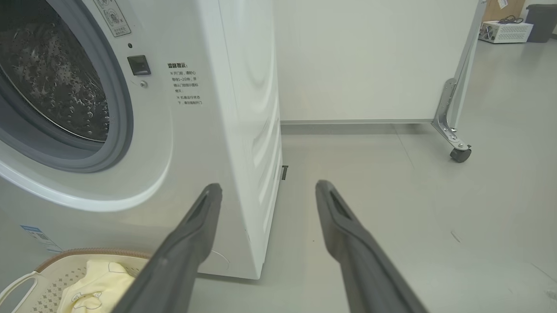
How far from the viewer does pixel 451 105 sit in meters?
0.900

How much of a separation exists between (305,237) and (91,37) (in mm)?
562

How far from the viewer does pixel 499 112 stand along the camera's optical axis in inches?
42.40

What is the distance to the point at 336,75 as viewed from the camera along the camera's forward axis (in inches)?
33.90

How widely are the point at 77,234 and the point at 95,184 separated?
17.6 centimetres

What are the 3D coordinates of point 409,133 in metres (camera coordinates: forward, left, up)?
(0.985, -0.525, 0.093)

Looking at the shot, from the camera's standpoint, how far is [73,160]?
15.04 inches

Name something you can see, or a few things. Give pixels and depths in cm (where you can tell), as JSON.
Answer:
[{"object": "steel drum", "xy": [48, 76]}, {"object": "white panel", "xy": [371, 53], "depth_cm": 81.0}, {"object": "caster", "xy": [460, 153], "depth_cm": 80.2}]

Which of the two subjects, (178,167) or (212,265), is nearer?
(178,167)

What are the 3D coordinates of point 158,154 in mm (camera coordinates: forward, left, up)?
(342, 175, 3)

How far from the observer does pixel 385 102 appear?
90.6 cm

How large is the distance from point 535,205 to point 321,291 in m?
0.645

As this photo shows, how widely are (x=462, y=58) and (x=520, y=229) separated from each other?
1.807 ft

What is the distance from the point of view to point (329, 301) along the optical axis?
0.483 meters

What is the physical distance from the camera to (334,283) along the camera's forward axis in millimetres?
511

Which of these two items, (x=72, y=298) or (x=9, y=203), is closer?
(x=72, y=298)

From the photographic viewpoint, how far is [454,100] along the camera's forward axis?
895 millimetres

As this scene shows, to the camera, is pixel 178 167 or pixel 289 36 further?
pixel 289 36
